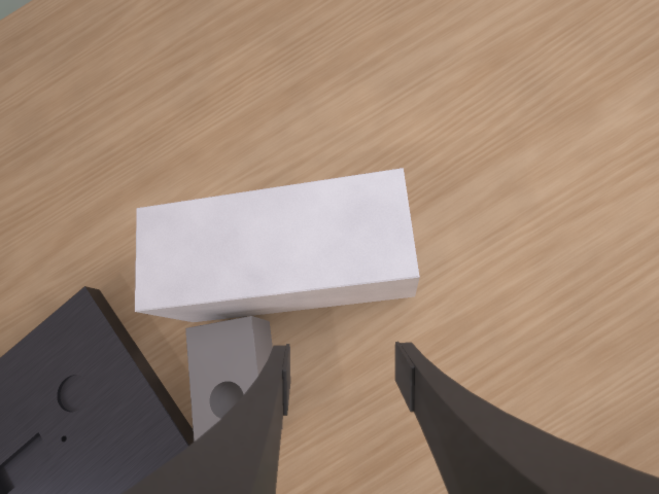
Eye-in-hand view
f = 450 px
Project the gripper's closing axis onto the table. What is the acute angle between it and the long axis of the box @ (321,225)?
4°
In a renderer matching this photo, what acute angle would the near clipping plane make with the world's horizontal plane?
17°
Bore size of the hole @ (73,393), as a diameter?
2.5cm
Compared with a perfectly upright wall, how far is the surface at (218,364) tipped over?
90°
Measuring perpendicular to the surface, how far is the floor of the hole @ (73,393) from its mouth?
0.3cm
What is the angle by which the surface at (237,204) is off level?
0°
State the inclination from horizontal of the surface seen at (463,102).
0°
